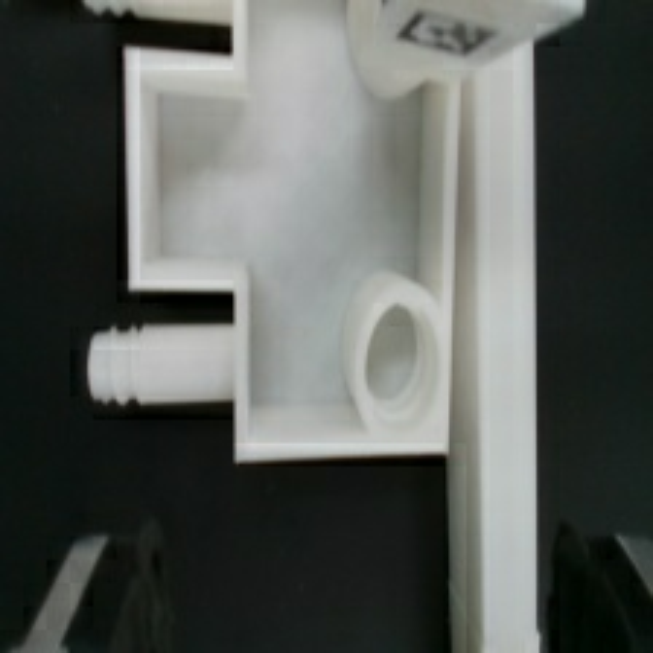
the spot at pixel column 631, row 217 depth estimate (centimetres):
18.8
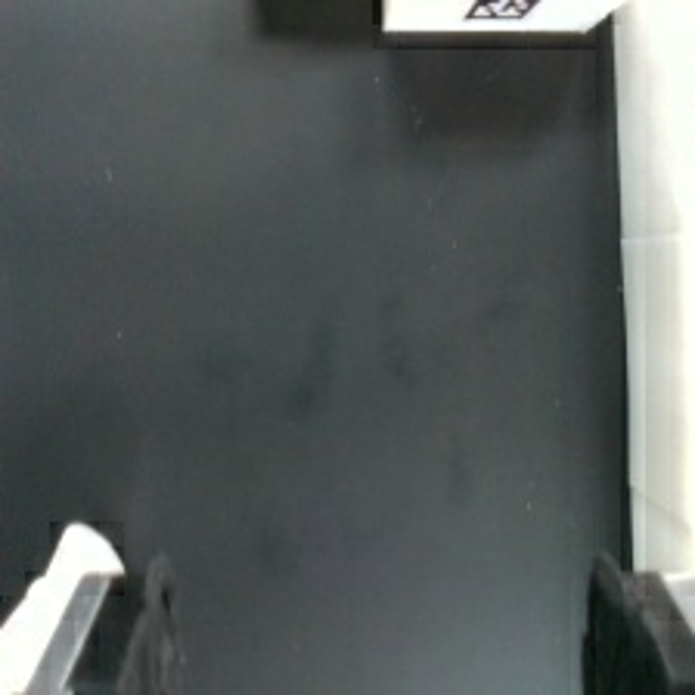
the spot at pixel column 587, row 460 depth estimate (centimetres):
17.8
